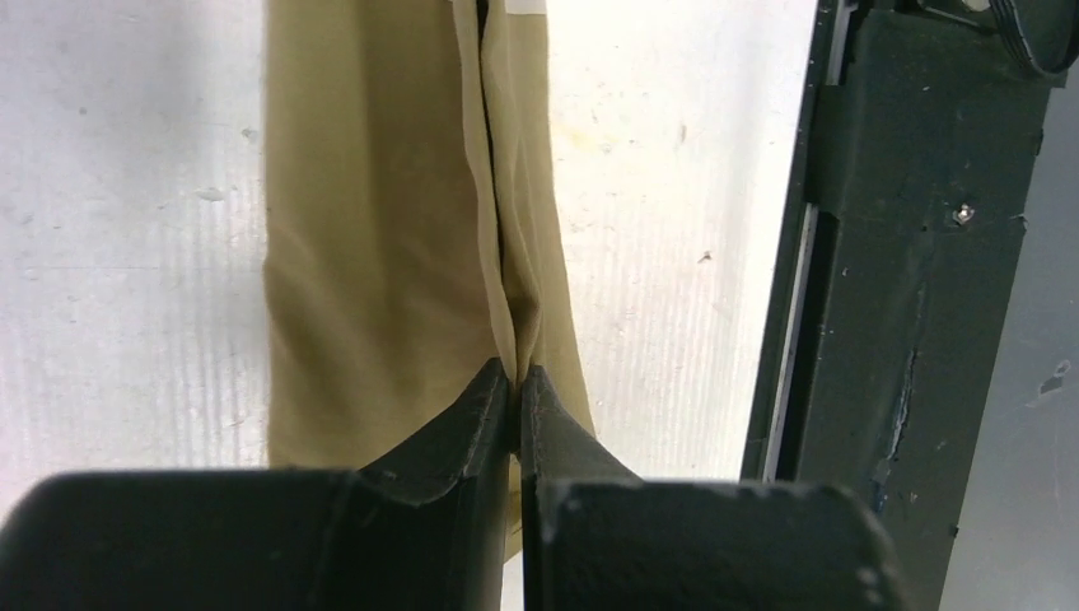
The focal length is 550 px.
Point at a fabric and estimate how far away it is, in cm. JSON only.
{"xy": [417, 289], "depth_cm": 18.3}
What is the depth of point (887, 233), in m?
0.262
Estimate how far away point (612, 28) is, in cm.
19.5
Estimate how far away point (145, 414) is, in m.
0.166
